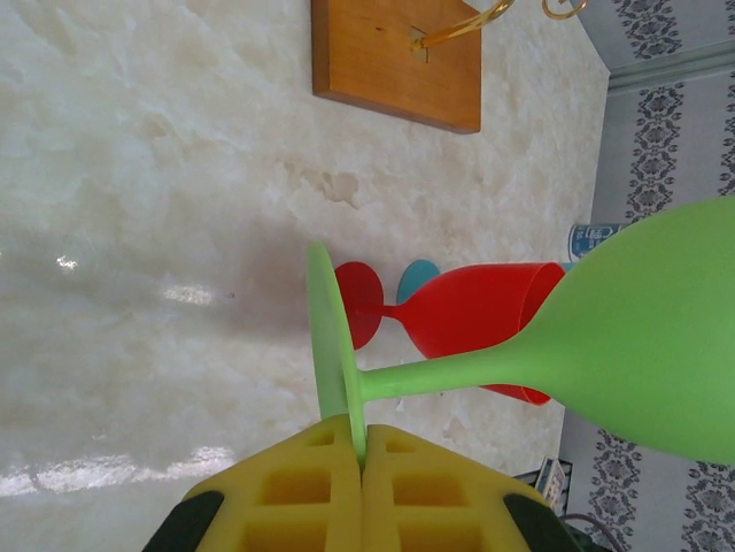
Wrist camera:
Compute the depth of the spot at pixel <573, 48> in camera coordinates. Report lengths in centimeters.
Around 69.3 centimeters.
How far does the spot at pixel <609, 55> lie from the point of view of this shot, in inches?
31.7 inches.
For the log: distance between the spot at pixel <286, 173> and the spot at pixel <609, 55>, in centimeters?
Best guess: 76.7 centimeters.
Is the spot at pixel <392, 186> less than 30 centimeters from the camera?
Nope
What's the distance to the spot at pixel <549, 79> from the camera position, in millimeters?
It's 637 millimeters away.
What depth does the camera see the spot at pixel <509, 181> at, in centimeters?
56.8 centimeters or so.
